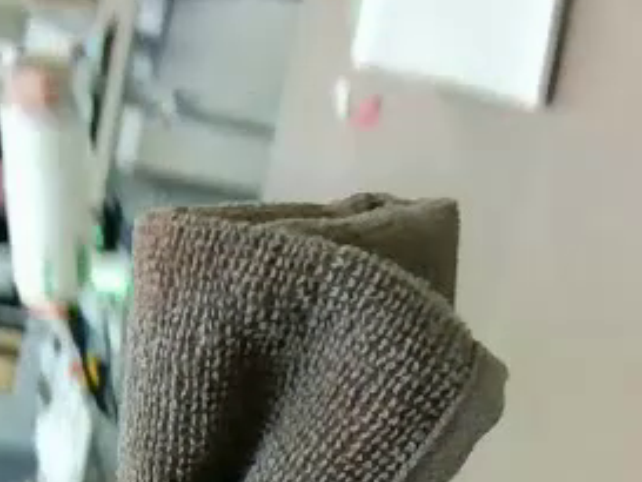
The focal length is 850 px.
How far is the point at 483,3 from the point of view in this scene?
488mm

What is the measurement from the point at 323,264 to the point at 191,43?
167.04 inches

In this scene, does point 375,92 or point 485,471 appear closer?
point 485,471

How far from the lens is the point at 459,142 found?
0.58 metres

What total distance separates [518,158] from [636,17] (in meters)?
0.12

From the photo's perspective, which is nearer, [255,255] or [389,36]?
[255,255]

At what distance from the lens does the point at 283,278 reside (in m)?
0.11

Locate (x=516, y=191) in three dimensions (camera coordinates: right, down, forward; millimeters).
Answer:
(118, -32, 512)

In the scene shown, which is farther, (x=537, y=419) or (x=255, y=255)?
(x=537, y=419)

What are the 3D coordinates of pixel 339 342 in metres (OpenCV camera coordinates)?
(0.003, 0.013, 0.113)

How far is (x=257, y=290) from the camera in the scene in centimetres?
11.3

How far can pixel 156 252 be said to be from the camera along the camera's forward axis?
0.381 feet

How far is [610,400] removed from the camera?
1.331ft

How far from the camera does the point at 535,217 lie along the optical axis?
0.49 metres

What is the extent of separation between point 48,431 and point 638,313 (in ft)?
7.45

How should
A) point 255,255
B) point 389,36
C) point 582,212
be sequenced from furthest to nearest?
point 389,36 → point 582,212 → point 255,255

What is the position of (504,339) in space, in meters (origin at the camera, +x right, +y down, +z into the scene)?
(0.109, 0.055, 0.497)

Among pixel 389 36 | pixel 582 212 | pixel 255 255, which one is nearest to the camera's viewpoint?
pixel 255 255

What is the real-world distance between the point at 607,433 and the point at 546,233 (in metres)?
0.12

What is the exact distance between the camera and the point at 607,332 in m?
0.42

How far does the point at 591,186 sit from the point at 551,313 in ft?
0.24

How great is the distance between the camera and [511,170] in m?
0.52
